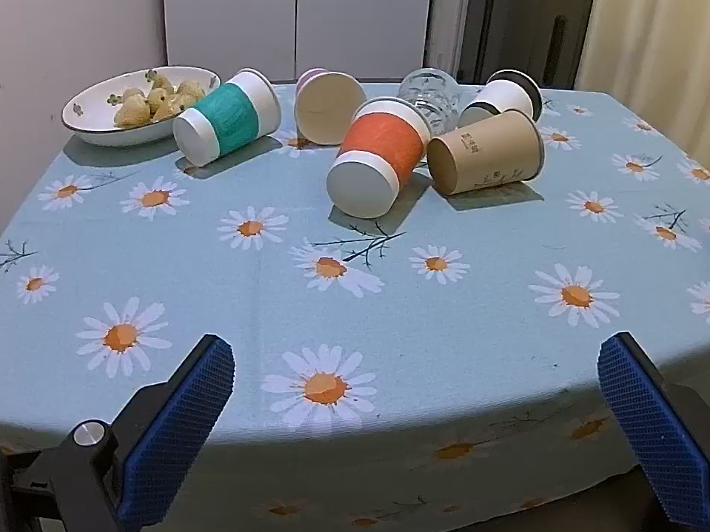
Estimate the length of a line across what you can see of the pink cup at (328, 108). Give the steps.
True size ≈ 7.5 cm
Edges: (324, 145), (334, 71)
Size in the image = sqrt((334 - 324)^2 + (145 - 71)^2) = 75 px
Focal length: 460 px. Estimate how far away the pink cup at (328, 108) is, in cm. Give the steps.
Depth = focal length * true size / size in the image = 460 * 7.5 / 75 = 46.0 cm
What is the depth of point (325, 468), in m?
0.221
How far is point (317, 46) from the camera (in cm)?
162.4
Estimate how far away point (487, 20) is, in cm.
132.1
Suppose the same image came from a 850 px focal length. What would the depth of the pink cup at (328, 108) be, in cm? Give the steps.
Depth = focal length * true size / size in the image = 850 * 7.5 / 75 = 85.0 cm
